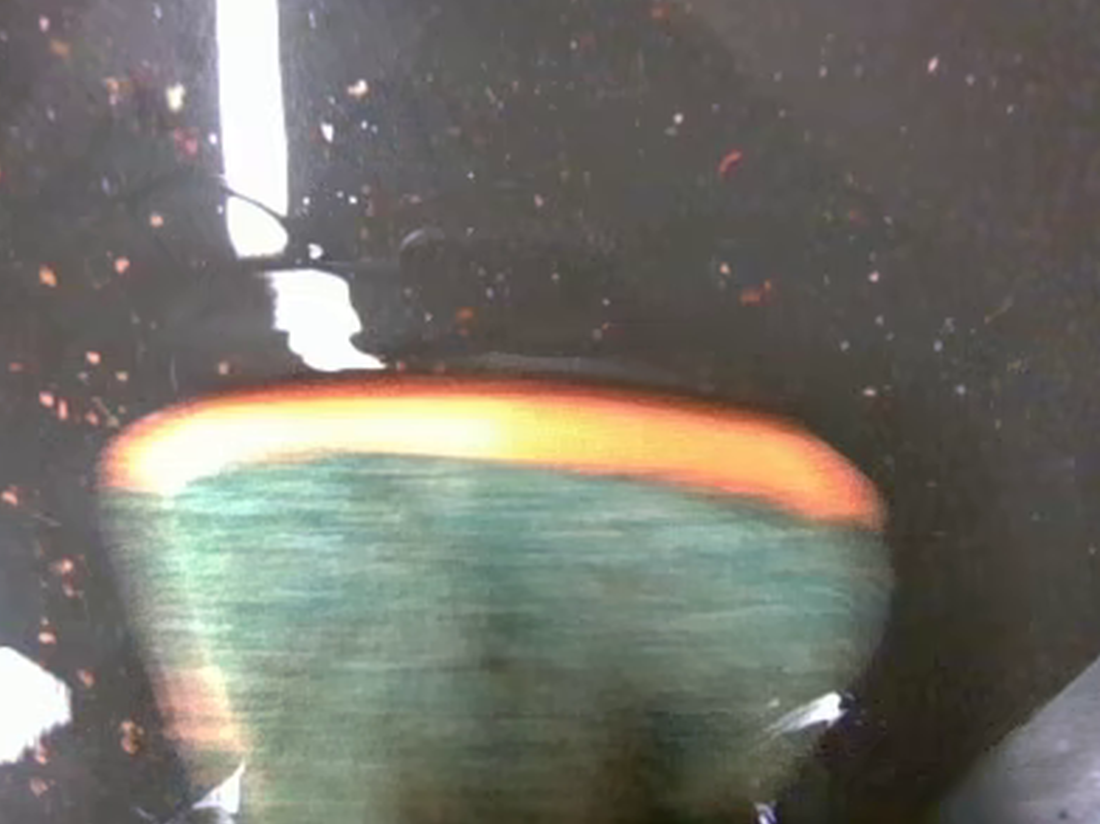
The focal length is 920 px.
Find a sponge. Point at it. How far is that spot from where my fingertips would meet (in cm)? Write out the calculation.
Where the fingertips would meet: pixel (483, 823), depth ≈ 9.5 cm
Sponge: pixel (499, 591), depth ≈ 8.1 cm
Ahead = object depth - fingertip depth = 8.1 - 9.5 = -1.4 cm
Right of the fingertips ≈ 0.2 cm
Down from the fingertips ≈ -2.6 cm
Distance = √(ahead² + right² + down²) = √((-1.4)² + 0.2² + (-2.6)²) = 3.0 cm
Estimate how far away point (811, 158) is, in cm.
8.9
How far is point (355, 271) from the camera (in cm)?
8.9
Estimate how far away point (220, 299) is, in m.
0.09
